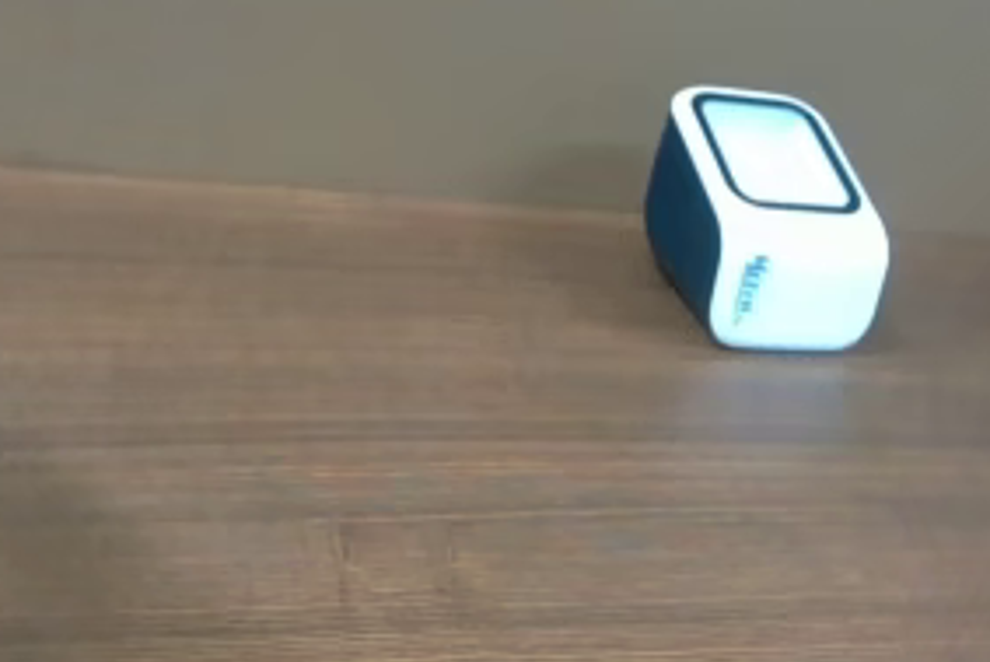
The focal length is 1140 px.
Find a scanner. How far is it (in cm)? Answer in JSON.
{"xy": [767, 218], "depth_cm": 51.2}
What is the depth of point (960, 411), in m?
0.52
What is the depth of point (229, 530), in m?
0.37
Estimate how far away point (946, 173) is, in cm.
68.2
